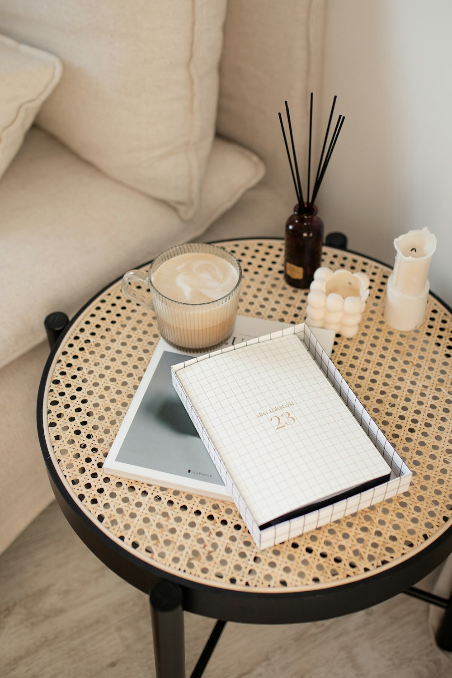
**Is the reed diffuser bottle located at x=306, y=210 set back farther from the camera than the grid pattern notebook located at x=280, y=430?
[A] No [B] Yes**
[B] Yes

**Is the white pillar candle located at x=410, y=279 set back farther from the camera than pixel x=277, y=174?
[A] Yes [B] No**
[B] No

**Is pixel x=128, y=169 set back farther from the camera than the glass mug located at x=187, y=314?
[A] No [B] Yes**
[B] Yes

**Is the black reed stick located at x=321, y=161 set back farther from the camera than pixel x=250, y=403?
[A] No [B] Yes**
[B] Yes

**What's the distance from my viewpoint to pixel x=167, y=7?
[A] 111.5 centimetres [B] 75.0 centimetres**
[A] 111.5 centimetres

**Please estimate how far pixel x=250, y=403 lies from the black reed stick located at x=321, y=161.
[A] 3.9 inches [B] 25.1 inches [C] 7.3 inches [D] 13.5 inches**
[D] 13.5 inches

